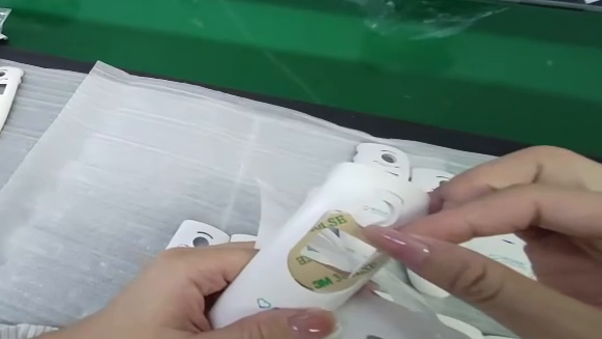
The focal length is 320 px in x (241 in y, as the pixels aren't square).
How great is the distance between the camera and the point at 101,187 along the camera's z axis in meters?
0.257

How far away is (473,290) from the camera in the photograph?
0.144 meters

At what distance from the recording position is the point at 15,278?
196mm

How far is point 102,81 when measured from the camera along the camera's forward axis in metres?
0.289

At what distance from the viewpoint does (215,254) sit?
0.156m

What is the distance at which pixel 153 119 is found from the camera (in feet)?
0.985

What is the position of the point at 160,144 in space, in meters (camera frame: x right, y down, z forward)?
(-0.119, -0.030, 0.296)

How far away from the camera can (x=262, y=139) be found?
1.119 ft

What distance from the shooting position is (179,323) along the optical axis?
13.7 cm

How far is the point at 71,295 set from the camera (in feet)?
0.687
